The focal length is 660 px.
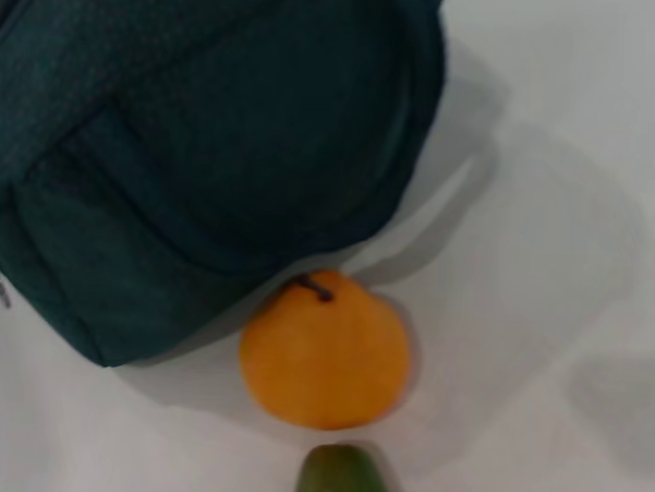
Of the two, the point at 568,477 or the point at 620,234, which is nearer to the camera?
the point at 568,477

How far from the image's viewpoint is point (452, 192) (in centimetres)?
36.0

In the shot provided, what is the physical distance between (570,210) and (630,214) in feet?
0.10

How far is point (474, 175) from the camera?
1.196 feet

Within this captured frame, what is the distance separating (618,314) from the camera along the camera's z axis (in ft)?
1.04

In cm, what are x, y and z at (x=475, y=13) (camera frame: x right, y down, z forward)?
(9.6, -15.0, 42.9)

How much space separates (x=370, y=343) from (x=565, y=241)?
12.4 cm

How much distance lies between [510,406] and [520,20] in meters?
0.25

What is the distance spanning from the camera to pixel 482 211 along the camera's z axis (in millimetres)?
352

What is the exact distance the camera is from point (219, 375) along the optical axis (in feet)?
1.08

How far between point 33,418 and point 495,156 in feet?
0.91

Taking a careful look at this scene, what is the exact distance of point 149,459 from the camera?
31.4 centimetres

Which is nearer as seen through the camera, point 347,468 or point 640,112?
point 347,468

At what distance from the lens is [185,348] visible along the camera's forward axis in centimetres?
33.6

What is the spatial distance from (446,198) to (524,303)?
0.07 meters

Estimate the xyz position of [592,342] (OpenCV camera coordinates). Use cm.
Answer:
(12.5, 4.5, 31.1)

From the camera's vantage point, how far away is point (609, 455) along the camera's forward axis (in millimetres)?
286

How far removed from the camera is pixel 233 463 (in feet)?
1.01

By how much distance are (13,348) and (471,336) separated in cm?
23.6

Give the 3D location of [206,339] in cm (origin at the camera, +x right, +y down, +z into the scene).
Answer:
(-6.1, 4.8, 33.7)

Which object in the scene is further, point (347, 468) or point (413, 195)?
point (413, 195)
